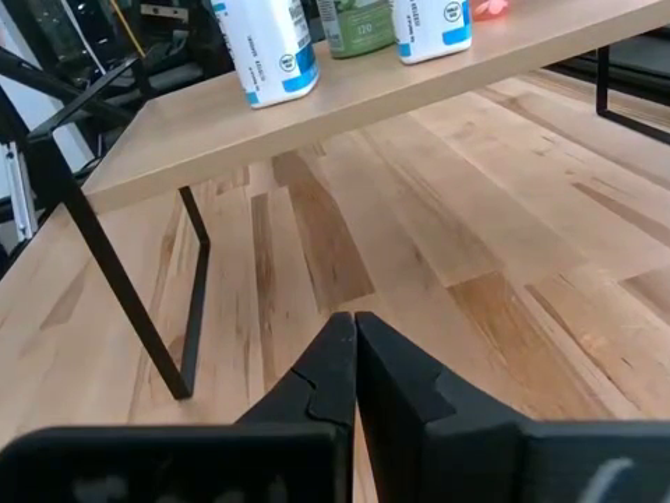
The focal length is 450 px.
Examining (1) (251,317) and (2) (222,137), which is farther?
(1) (251,317)

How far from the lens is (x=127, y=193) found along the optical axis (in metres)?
0.211

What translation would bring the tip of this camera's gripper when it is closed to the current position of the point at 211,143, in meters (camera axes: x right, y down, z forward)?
(-0.067, -0.072, 0.112)

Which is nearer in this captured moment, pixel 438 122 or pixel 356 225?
pixel 356 225

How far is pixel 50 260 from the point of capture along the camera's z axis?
1.687ft

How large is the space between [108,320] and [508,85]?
52.6 cm

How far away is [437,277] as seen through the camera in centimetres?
31.9

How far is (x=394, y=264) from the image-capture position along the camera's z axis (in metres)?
0.343

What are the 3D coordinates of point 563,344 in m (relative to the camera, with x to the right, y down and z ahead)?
(0.123, 0.050, 0.249)

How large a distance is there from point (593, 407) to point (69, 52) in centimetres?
369.1

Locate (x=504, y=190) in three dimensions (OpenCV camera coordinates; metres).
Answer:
(0.141, -0.051, 0.384)

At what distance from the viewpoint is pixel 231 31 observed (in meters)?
0.223

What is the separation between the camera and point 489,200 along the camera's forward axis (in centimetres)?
37.9

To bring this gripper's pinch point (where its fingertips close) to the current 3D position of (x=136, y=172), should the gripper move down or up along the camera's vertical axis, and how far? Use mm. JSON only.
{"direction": "up", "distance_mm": 57}

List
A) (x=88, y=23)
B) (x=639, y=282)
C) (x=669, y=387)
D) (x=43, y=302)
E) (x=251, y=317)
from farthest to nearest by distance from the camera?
(x=88, y=23), (x=43, y=302), (x=251, y=317), (x=639, y=282), (x=669, y=387)

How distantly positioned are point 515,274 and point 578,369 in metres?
0.081

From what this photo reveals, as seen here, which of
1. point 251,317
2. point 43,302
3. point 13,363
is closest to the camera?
point 251,317

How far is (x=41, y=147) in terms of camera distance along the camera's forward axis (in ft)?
0.621

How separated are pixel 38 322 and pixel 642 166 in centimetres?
53.6

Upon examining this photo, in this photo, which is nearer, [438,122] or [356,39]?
[356,39]

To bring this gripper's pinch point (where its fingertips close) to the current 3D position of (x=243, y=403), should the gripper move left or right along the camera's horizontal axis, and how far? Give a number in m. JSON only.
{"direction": "left", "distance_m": 0.061}

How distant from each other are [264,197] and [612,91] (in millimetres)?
383

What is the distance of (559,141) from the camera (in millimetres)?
427

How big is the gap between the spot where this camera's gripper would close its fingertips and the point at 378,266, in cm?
23.8

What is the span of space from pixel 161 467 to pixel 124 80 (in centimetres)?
111.2

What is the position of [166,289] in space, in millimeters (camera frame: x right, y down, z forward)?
(-150, 34, 397)

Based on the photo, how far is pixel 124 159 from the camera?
240 mm
